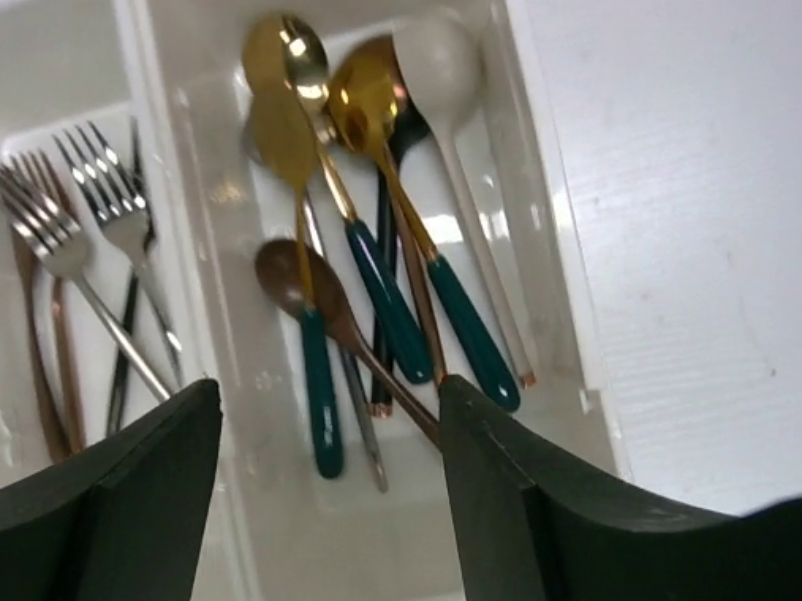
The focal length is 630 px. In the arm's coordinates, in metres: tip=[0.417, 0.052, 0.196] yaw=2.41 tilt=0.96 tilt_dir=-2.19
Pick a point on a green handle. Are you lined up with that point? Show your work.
Green handle: pixel (325, 427)
Going straight down, the gripper lands at: (390, 374)
Offset right in the picture ≈ -0.032 m
Offset up in the picture ≈ -0.026 m
Picture right, in the arm's axes = (cos(yaw), sin(yaw)) = (cos(2.41), sin(2.41)) = (-0.744, 0.668)
Picture up, in the arm's axes = (-sin(yaw), cos(yaw)) = (-0.668, -0.744)
Move = offset right · picture right + offset up · picture up = -0.032 · (-0.744, 0.668) + (-0.026) · (-0.668, -0.744) = (0.041, -0.002) m
Goal = tip + move = (0.417, 0.052) + (0.041, -0.002) = (0.458, 0.050) m
Distance to move = √(0.041² + (-0.002)²) = 0.041 m
Lined up (within 0.02 m)? 0.041 ≥ 0.02, so no
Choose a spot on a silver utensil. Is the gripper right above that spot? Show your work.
Silver utensil: pixel (54, 234)
Going straight down, the gripper lands at: (390, 374)
Offset right in the picture ≈ -0.171 m
Offset up in the picture ≈ 0.072 m
Picture right, in the arm's axes = (cos(yaw), sin(yaw)) = (cos(2.41), sin(2.41)) = (-0.744, 0.668)
Picture up, in the arm's axes = (-sin(yaw), cos(yaw)) = (-0.668, -0.744)
Move = offset right · picture right + offset up · picture up = -0.171 · (-0.744, 0.668) + 0.072 · (-0.668, -0.744) = (0.079, -0.168) m
Goal = tip + move = (0.417, 0.052) + (0.079, -0.168) = (0.496, -0.116) m
Distance to move = √(0.079² + (-0.168)²) = 0.186 m
Lined up (within 0.02 m)? 0.186 ≥ 0.02, so no
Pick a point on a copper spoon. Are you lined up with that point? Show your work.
Copper spoon: pixel (276, 264)
Going straight down, the gripper lands at: (390, 374)
Offset right in the picture ≈ -0.050 m
Offset up in the picture ≈ 0.052 m
Picture right, in the arm's axes = (cos(yaw), sin(yaw)) = (cos(2.41), sin(2.41)) = (-0.744, 0.668)
Picture up, in the arm's axes = (-sin(yaw), cos(yaw)) = (-0.668, -0.744)
Move = offset right · picture right + offset up · picture up = -0.050 · (-0.744, 0.668) + 0.052 · (-0.668, -0.744) = (0.002, -0.072) m
Goal = tip + move = (0.417, 0.052) + (0.002, -0.072) = (0.419, -0.020) m
Distance to move = √(0.002² + (-0.072)²) = 0.072 m
Lined up (within 0.02 m)? 0.072 ≥ 0.02, so no
